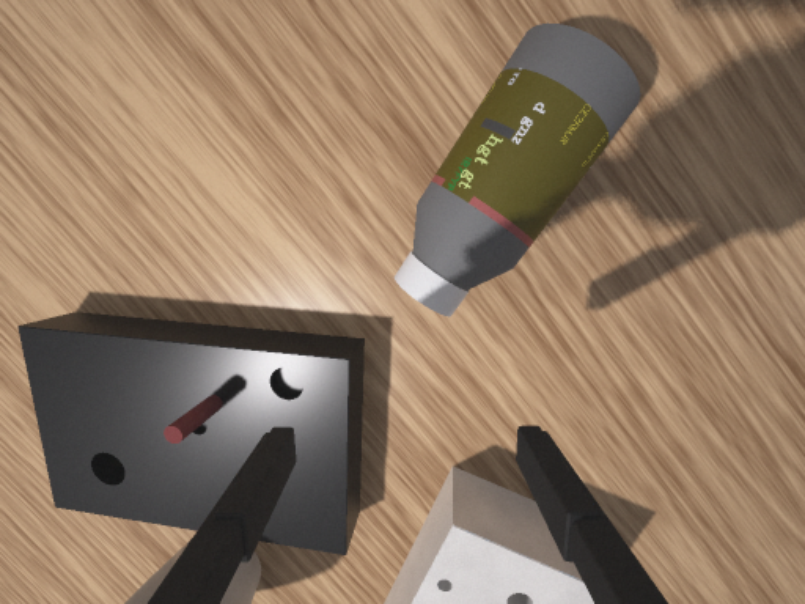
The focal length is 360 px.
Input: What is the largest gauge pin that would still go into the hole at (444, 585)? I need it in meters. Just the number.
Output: 0.007
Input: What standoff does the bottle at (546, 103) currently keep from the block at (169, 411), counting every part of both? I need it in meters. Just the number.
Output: 0.042
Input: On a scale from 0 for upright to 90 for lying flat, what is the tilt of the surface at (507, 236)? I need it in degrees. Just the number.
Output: 61
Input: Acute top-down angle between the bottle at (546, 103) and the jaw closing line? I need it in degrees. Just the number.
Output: 56
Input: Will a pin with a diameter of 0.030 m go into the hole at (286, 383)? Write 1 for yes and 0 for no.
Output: 0
